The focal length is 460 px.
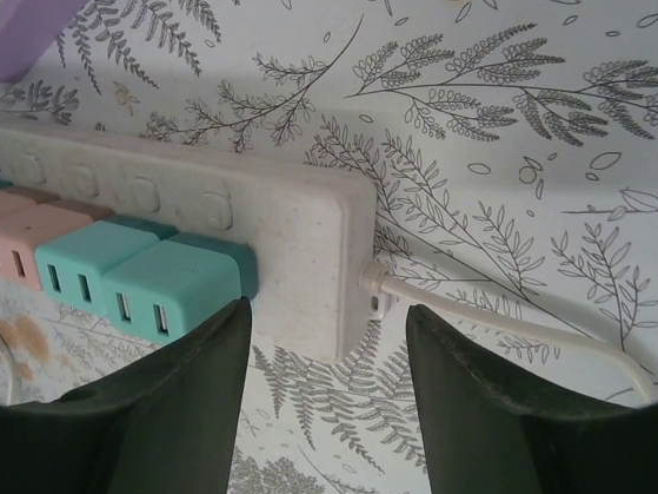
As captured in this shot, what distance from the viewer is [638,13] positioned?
13.1 cm

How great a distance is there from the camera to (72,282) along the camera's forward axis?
0.184m

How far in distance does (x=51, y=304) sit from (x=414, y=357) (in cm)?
33.1

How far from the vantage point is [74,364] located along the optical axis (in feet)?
1.231

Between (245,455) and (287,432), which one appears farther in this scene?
(245,455)

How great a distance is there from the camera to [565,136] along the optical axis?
0.151m

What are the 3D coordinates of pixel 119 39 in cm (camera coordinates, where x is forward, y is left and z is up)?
(22.7, 10.3, 10.2)

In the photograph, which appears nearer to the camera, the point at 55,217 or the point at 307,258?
the point at 307,258

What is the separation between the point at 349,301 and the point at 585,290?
8.7 cm

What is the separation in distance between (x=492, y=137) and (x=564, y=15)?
4.1 centimetres

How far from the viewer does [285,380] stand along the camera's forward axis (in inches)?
10.21

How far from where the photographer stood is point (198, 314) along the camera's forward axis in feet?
0.542

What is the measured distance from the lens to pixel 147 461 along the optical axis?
68 millimetres

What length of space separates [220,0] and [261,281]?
118mm

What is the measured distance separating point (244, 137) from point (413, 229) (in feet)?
0.290

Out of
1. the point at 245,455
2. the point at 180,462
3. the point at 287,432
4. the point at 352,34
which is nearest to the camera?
the point at 180,462

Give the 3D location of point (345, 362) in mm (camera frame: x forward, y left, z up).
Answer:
(232, -8, -58)

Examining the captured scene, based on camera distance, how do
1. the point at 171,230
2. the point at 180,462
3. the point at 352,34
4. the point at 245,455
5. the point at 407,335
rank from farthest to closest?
the point at 245,455, the point at 171,230, the point at 352,34, the point at 407,335, the point at 180,462

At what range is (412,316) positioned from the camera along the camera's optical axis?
0.134 m

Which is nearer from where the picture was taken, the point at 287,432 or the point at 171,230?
the point at 171,230

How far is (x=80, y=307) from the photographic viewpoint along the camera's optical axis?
0.188m

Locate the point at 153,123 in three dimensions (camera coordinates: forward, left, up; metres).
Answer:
(0.236, 0.089, 0.063)

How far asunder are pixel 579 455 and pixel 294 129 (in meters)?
0.171
